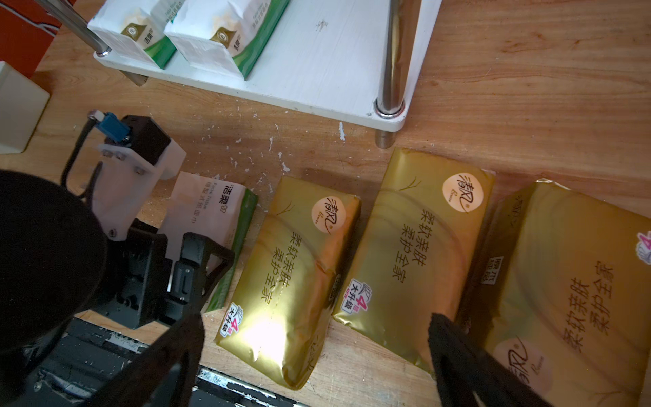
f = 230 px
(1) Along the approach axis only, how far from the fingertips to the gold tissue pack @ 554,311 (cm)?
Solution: That'd be 4.3 centimetres.
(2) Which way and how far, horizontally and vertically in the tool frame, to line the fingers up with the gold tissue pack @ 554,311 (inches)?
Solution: Go 6.2 inches right and 1.7 inches down.
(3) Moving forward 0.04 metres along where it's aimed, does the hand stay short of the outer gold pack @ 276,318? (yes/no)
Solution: Yes.
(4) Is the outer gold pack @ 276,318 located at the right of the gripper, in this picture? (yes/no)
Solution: No.
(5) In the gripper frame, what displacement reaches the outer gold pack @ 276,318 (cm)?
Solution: Shift 3.5 centimetres left, 7.5 centimetres down and 6.1 centimetres forward.
